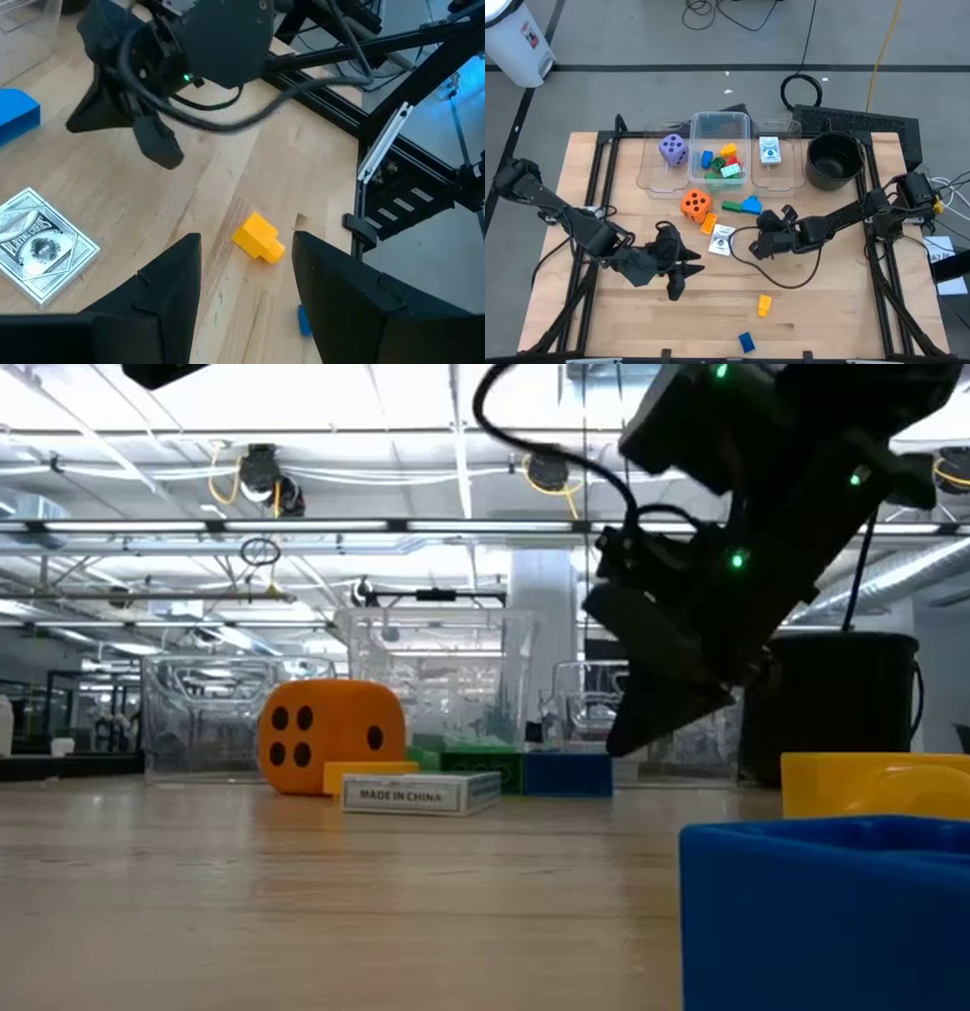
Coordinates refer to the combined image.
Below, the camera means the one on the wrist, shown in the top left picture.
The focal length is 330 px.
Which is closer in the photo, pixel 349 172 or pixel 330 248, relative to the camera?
pixel 330 248

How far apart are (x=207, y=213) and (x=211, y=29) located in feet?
0.724

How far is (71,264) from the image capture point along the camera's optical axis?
10.61 inches

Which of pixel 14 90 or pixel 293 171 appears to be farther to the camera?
pixel 293 171

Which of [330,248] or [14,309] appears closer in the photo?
[330,248]

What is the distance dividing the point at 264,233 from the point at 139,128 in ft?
0.600

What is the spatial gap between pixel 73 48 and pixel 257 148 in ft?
0.973

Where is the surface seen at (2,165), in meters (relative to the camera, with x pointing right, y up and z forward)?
(-0.239, 0.017, 0.305)

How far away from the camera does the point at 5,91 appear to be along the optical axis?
0.318 meters

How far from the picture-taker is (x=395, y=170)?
67.3 centimetres

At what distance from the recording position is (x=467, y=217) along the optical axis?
7.837 feet

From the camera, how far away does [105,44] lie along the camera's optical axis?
0.243m

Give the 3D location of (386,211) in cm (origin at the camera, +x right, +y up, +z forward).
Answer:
(31.0, -6.5, 73.3)

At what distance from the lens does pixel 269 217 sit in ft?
1.413

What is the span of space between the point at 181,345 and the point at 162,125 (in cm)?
22.5

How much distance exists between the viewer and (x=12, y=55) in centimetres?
33.8

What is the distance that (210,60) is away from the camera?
8.99 inches
